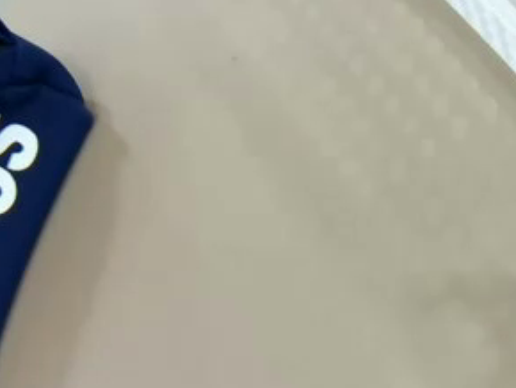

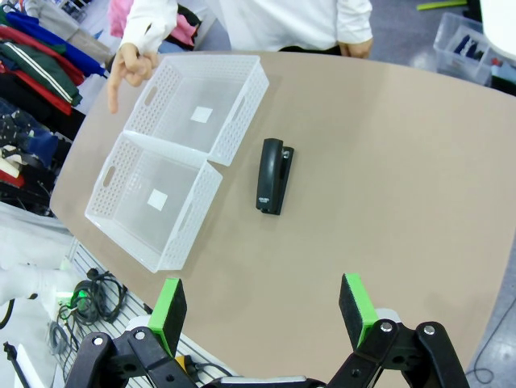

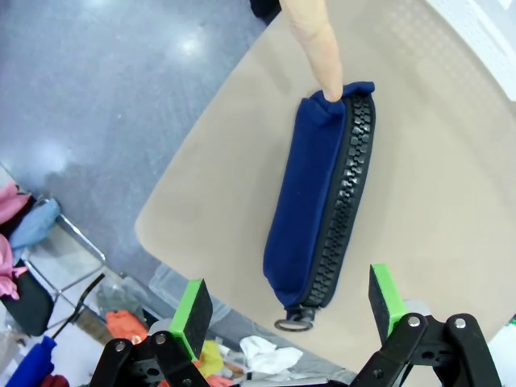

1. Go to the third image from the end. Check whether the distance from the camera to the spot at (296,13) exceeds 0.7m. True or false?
False
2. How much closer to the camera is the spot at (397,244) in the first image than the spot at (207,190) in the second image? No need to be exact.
0.27m
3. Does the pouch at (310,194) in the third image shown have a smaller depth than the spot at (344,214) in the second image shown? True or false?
True
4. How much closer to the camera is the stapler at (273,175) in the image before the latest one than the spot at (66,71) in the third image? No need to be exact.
0.70m
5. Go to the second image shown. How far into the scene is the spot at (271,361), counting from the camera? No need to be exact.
Roughly 0.41m
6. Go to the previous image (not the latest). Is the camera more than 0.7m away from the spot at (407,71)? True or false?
False
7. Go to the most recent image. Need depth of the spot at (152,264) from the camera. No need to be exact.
Roughly 1.41m
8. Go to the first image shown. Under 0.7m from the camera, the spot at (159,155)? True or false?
True
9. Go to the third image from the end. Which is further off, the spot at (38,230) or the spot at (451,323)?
The spot at (38,230)
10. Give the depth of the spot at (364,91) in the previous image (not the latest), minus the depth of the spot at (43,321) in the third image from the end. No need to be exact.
0.16m
